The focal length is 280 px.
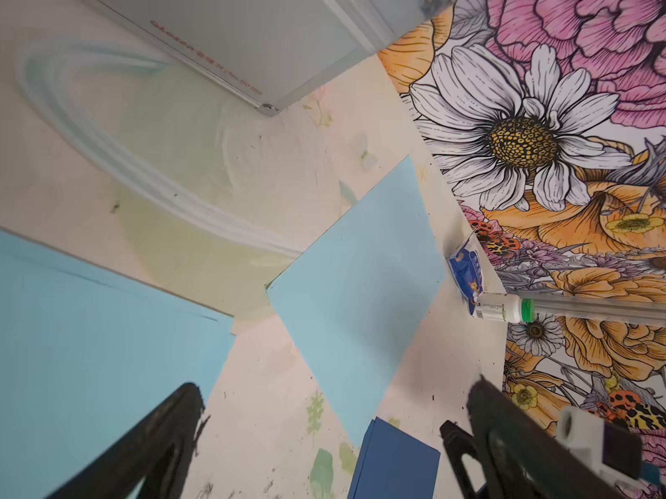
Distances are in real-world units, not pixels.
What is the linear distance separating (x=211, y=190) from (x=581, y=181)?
52.0cm

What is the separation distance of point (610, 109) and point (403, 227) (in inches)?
10.75

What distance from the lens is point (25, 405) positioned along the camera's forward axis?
140 mm

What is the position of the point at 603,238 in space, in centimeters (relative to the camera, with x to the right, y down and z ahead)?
(50.2, -1.9, 50.7)

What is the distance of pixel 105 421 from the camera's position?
0.16 meters

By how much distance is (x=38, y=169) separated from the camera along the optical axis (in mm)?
143

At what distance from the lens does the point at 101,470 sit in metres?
0.06

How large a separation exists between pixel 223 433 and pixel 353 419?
5.94 inches

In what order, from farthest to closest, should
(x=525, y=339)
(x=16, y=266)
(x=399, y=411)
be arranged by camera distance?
(x=525, y=339)
(x=399, y=411)
(x=16, y=266)

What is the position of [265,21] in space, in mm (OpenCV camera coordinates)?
(-36, -116, 150)

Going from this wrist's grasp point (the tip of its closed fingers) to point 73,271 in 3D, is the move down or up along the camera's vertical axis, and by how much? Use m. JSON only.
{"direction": "up", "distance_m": 0.037}

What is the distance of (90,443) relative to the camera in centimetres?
15.7

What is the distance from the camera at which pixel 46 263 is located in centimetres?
14.5

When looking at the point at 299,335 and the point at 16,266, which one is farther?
the point at 299,335

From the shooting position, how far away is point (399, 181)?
38.8cm

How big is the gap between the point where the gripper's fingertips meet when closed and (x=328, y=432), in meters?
0.22

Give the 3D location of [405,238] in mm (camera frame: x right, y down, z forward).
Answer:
(103, -15, 396)

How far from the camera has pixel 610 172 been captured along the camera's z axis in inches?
15.34

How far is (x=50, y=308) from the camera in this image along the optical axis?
0.15 meters

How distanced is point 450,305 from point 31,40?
1.798 ft

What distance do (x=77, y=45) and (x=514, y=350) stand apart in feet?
3.25

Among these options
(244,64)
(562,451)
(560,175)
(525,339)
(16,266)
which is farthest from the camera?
(525,339)

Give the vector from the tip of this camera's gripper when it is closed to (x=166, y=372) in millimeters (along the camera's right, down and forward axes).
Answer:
(-108, 25, 86)

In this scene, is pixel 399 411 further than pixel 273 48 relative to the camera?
Yes

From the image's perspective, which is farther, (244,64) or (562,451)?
(244,64)

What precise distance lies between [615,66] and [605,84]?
0.02 metres

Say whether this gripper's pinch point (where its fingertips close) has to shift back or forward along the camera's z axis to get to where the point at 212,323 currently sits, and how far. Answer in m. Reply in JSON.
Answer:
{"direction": "forward", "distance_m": 0.107}
